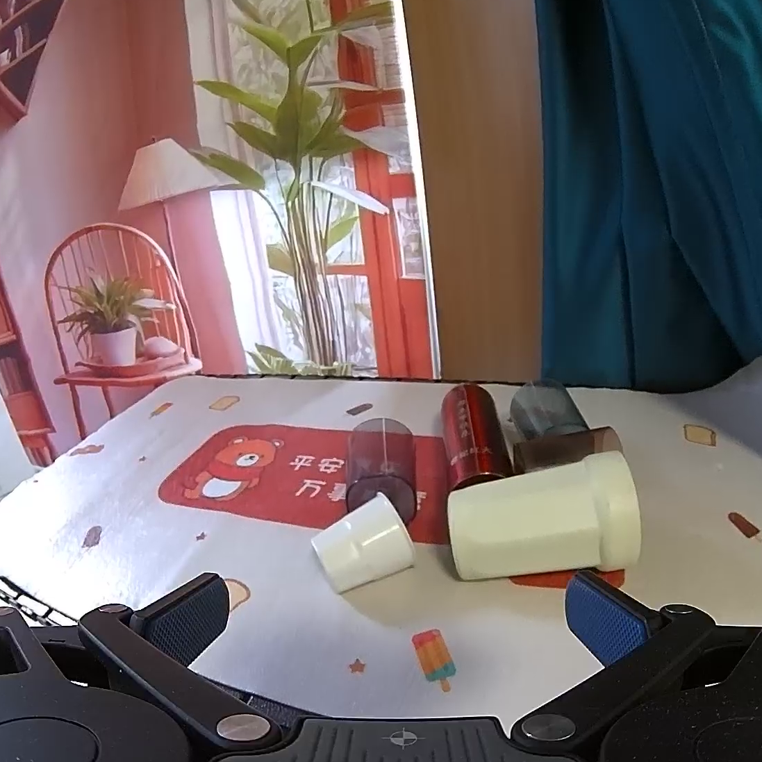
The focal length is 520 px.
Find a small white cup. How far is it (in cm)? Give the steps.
Pixel: (365, 546)
Opposite edges: (321, 565), (404, 525)
Apparent size = sqrt((404 - 321)**2 + (565 - 525)**2) = 92 px
Physical size ~ 6.9 cm
Depth = focal length * physical size / apparent size = 520 * 6.9 / 92 = 39.0 cm
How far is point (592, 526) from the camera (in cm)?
34.5
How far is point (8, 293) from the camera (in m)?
0.984
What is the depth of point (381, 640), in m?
0.359
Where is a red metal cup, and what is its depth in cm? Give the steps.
Pixel: (474, 440)
Opposite edges: (444, 441), (500, 426)
Apparent size = sqrt((500 - 444)**2 + (441 - 426)**2) = 58 px
Physical size ~ 5.6 cm
Depth = focal length * physical size / apparent size = 520 * 5.6 / 58 = 50.2 cm
